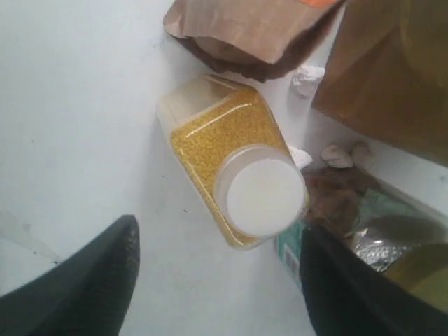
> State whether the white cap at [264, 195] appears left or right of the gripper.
right
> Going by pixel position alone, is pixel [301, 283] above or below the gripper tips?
Below
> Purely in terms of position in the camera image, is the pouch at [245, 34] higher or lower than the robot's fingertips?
Higher
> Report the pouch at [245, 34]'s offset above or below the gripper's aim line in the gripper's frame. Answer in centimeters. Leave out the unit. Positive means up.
7
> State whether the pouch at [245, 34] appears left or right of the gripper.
right
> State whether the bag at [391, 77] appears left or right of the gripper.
right
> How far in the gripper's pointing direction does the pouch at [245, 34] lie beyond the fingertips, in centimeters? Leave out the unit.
6
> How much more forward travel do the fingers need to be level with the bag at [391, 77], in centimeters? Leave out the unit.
14
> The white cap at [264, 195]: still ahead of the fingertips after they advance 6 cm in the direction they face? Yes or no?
No
